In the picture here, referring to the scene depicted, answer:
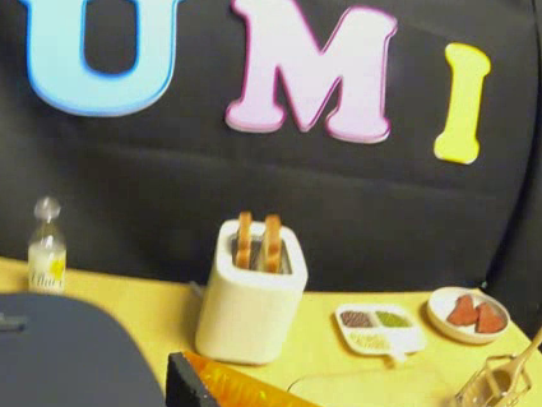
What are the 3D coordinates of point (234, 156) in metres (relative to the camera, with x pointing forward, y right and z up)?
(0.760, -0.068, 0.099)

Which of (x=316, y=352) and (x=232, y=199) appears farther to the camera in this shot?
(x=232, y=199)

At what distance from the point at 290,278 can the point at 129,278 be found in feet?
1.296

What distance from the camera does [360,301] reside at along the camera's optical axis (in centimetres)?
80.5

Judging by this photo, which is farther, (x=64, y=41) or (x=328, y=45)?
(x=328, y=45)

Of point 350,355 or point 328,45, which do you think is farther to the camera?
point 328,45

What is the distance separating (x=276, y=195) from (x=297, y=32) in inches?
13.96

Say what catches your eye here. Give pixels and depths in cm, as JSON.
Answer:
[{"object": "dark-lidded rice cooker", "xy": [14, 405], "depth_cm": 19.5}]

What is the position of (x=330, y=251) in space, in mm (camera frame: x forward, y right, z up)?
(865, 134, -113)

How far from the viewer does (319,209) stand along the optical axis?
2.729ft

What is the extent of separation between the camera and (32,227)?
685 mm

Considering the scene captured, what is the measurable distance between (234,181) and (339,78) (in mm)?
313

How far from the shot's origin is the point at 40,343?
0.260m

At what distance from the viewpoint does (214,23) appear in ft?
2.261

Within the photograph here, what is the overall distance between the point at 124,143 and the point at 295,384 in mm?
550

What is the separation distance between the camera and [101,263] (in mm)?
750

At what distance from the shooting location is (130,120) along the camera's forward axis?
0.695m

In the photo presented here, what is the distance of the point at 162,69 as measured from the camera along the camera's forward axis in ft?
2.247
